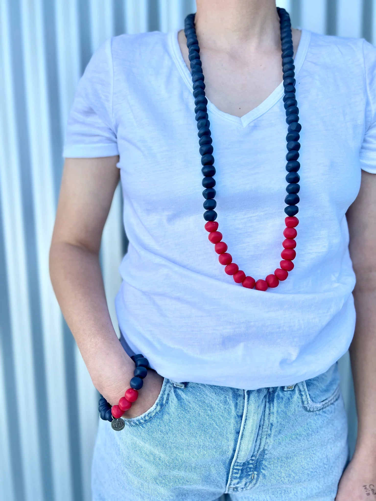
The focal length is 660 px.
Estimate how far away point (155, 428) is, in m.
0.917
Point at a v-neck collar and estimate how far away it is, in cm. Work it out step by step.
Pixel: (264, 103)
Endpoints: (181, 75), (296, 75)
Size in the image = 296 - 181 = 115 px
Actual size ≈ 16.2 cm
Distance = focal length * actual size / size in the image = 660 * 16.2 / 115 = 93.0 cm
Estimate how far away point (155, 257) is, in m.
0.938
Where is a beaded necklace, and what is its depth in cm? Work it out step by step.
Pixel: (210, 159)
Endpoints: (260, 289), (278, 9)
Size in the image = sqrt((278 - 260)^2 + (289 - 9)^2) = 281 px
Actual size ≈ 38.3 cm
Distance = focal length * actual size / size in the image = 660 * 38.3 / 281 = 90.0 cm
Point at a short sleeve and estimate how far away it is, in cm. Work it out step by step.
Pixel: (92, 110)
Endpoints: (86, 157), (109, 38)
Size in the image = sqrt((109 - 86)^2 + (157 - 38)^2) = 121 px
Actual size ≈ 17.5 cm
Distance = focal length * actual size / size in the image = 660 * 17.5 / 121 = 95.5 cm
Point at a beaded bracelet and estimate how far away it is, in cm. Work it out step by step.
Pixel: (127, 397)
Endpoints: (111, 426), (146, 358)
Size in the image = sqrt((146 - 111)^2 + (426 - 358)^2) = 76 px
Actual size ≈ 10.6 cm
Distance = focal length * actual size / size in the image = 660 * 10.6 / 76 = 92.1 cm
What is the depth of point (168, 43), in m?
0.983
